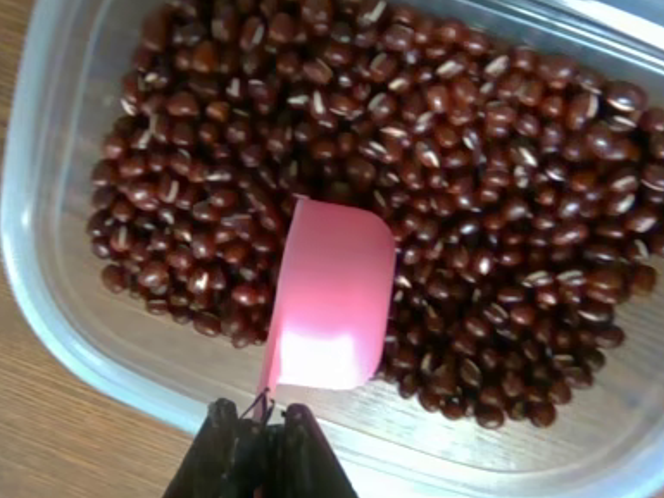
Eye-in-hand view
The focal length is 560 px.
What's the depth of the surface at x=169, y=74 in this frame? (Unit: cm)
Maybe 12.9cm.
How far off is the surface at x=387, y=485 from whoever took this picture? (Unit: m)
0.223m or so.
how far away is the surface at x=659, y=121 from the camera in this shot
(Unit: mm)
Close to 131mm.
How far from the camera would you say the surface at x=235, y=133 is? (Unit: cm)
That's 13.3cm.
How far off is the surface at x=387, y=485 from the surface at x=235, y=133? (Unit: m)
About 0.156m.
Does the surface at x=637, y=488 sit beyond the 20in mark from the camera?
No
